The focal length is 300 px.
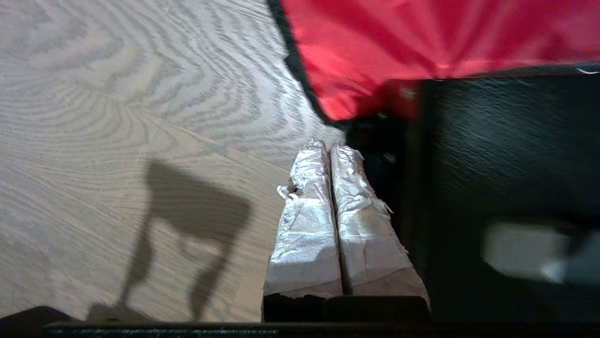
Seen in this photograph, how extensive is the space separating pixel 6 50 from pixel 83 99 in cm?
11.9

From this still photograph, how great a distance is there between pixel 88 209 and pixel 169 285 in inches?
6.01

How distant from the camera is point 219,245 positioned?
372 millimetres

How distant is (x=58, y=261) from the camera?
442 millimetres

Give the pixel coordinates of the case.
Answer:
(506, 141)

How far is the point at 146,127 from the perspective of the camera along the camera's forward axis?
0.36 m

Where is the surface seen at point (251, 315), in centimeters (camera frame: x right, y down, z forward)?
(-6.6, 19.2, 38.8)

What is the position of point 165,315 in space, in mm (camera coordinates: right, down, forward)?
(-194, 208, 420)

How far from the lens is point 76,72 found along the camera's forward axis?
36.0 centimetres

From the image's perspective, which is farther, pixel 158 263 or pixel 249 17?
pixel 158 263

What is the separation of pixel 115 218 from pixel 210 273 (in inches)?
5.90

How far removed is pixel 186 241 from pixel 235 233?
72 mm

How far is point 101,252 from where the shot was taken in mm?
419

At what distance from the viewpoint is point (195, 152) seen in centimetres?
34.9

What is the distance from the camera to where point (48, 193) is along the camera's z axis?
416mm

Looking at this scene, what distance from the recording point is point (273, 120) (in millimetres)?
319

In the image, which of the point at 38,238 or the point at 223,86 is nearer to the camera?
the point at 223,86
